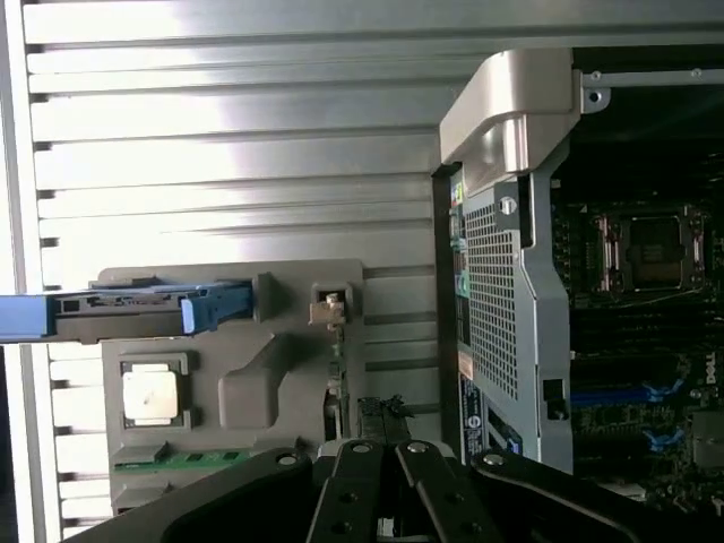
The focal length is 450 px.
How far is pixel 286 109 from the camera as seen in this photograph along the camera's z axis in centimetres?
37.2

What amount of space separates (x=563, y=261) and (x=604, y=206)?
5.7cm

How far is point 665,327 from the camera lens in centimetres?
36.5

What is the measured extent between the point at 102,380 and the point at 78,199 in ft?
0.51

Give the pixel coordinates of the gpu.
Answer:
(332,368)

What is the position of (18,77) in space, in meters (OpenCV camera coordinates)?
(-0.284, -0.165, 0.365)

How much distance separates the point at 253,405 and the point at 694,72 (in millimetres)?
274

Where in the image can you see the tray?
(243,390)

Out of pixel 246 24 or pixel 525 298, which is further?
pixel 246 24

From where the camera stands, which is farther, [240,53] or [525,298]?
[240,53]

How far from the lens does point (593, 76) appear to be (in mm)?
211

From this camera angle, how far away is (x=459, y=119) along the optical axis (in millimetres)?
269

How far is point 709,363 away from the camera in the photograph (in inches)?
14.59

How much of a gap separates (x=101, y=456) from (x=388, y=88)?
39.6cm

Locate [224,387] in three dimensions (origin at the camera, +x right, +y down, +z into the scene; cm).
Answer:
(-7.1, 5.8, 23.3)

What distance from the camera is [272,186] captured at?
37.4 centimetres

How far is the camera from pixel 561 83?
208 millimetres

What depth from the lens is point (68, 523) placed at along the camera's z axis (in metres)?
0.38

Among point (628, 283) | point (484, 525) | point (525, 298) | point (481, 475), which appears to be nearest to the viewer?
point (484, 525)
